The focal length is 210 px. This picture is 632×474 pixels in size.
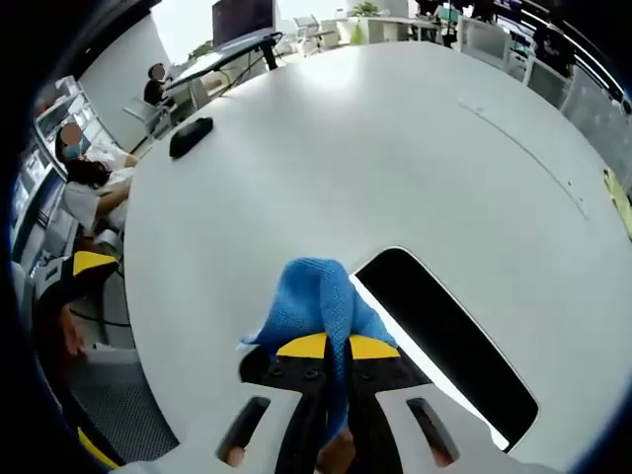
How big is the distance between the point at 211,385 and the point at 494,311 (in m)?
0.24

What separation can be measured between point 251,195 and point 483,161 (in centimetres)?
26.5

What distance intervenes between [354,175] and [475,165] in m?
0.14

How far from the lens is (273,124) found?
0.846 feet

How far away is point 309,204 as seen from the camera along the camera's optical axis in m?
0.18

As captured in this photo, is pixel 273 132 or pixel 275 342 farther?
pixel 273 132

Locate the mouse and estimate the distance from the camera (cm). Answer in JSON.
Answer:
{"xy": [190, 136], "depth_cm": 27.0}

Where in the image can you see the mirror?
(444, 336)

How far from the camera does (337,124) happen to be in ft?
0.77

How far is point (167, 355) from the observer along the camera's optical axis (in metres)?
0.14

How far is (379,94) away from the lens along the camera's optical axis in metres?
0.26

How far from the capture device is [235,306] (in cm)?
15.2

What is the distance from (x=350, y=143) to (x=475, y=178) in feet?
0.47

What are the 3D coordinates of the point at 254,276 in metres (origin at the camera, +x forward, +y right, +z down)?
(0.162, -0.060, 0.028)

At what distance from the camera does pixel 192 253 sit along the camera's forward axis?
18.2cm

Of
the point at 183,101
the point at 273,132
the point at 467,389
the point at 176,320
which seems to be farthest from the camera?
the point at 183,101

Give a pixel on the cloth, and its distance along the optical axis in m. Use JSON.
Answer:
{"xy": [316, 296], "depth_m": 0.116}

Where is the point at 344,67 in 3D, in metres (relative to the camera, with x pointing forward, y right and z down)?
(0.347, 0.036, -0.392)

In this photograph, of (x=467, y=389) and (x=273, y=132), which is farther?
(x=273, y=132)

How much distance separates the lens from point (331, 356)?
0.311ft
